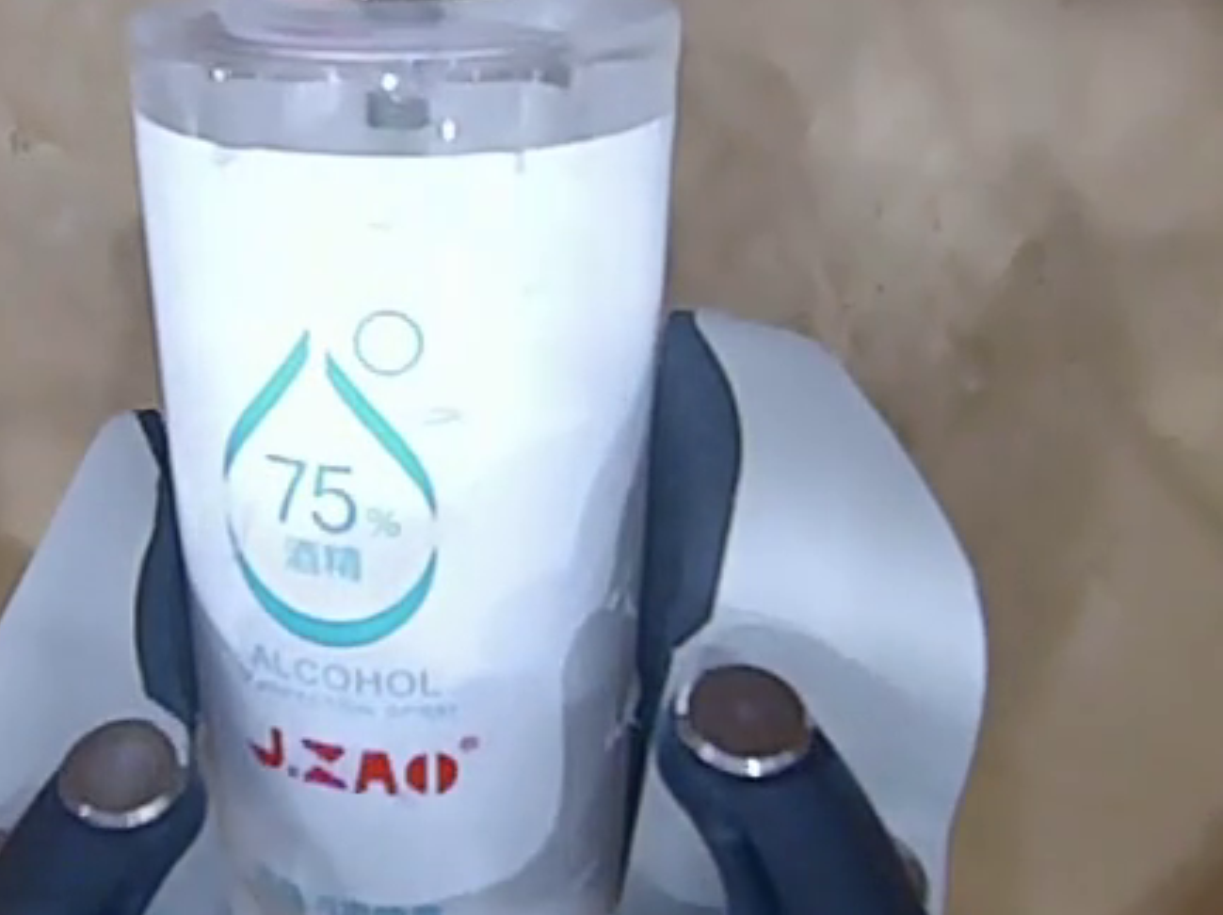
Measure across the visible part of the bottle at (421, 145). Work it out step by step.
Real size ≈ 3.7 cm
Edges: (136, 145), (670, 145)
Apparent size = 670 − 136 = 534 px
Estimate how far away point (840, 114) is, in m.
0.15
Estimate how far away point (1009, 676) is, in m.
0.18
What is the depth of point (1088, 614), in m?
0.17
